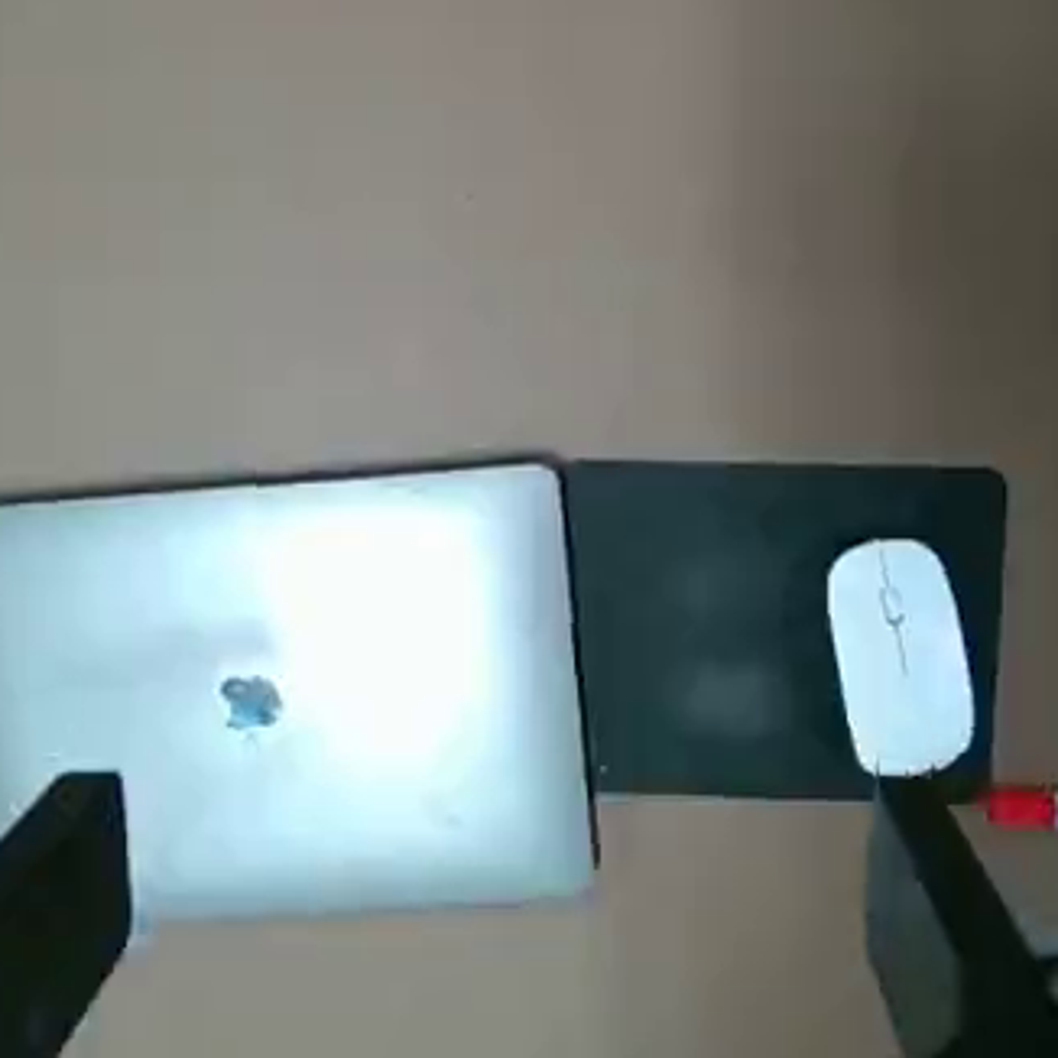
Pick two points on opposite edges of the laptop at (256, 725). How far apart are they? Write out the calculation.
Actual span ≈ 20.8 cm
Edges: (239, 488), (271, 912)
Apparent span = sqrt((271 - 239)^2 + (912 - 488)^2) = 425 px
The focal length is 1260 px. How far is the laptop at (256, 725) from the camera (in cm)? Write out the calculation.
Depth = focal length * actual span / apparent span = 1260 * 20.8 / 425 = 61.7 cm
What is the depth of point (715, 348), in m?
0.580
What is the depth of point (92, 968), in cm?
13.3
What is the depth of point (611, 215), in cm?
57.4
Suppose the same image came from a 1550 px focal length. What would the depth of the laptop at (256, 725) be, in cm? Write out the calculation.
Depth = focal length * actual span / apparent span = 1550 * 20.8 / 425 = 75.9 cm
